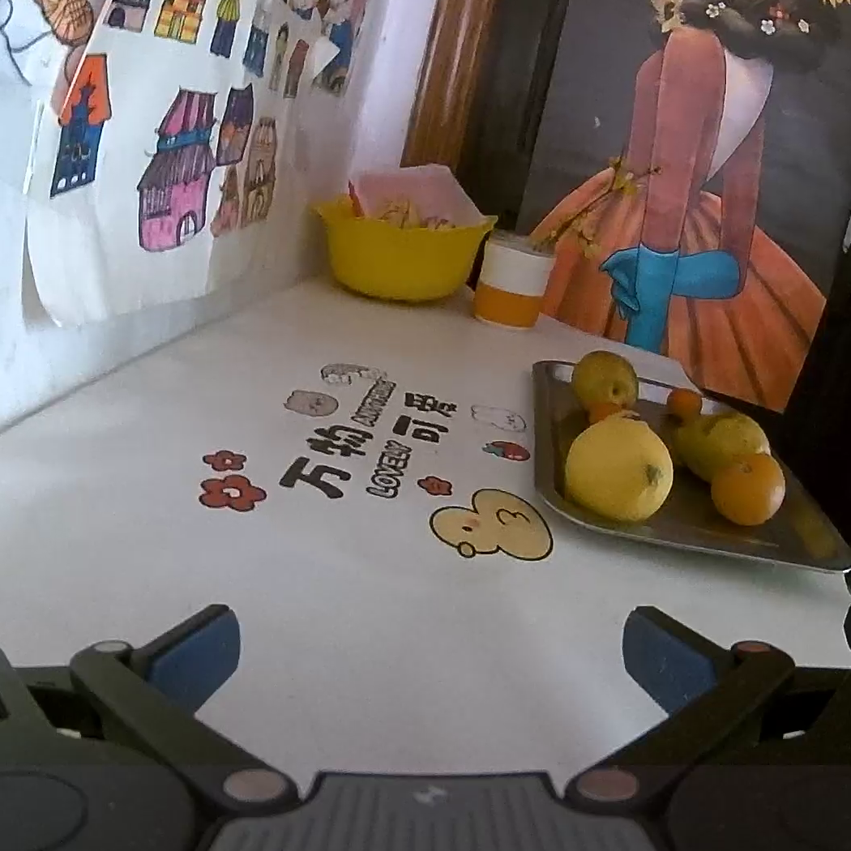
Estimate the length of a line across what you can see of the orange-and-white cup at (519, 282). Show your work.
Physical size: about 7.7 cm
Opposite edges: (480, 273), (546, 289)
Size in pixels = sqrt((546 - 480)^2 + (289 - 273)^2) = 68 px
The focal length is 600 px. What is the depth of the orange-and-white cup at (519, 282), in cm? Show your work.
Depth = focal length * physical size / size in pixels = 600 * 7.7 / 68 = 67.9 cm
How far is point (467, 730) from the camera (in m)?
0.175
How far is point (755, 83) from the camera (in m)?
0.762
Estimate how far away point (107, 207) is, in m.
0.287
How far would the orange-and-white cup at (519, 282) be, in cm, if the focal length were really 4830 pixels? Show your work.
Depth = focal length * physical size / size in pixels = 4830 * 7.7 / 68 = 546.9 cm
